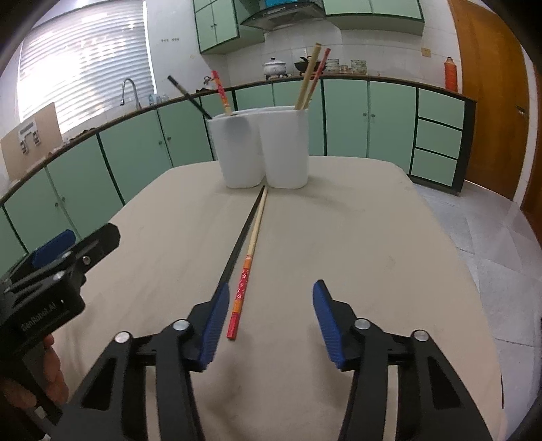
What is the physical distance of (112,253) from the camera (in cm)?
24.2

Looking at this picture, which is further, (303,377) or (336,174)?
(336,174)

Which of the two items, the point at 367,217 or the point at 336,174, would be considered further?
the point at 336,174

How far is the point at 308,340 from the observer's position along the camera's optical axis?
13.3cm

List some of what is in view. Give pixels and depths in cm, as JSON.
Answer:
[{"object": "beige table", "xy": [372, 237], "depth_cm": 20.8}, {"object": "white twin-cup plastic holder", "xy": [261, 149], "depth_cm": 29.7}]

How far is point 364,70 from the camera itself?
1107mm

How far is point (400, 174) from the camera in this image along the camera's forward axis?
12.85 inches

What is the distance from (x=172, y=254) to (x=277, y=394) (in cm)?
18.8

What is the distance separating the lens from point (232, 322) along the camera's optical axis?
5.76 inches

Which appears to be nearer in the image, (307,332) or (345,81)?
(307,332)

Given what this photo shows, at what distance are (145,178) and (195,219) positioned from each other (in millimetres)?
1393

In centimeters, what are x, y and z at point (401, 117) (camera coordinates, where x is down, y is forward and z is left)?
(-80.4, 110.2, -92.4)

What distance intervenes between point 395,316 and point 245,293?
127 millimetres

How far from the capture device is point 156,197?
14.48 inches

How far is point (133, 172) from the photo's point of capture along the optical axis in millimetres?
1230

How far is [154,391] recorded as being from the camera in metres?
0.101

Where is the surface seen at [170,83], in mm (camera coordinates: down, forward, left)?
(-1563, 1606, 1072)

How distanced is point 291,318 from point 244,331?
38 millimetres
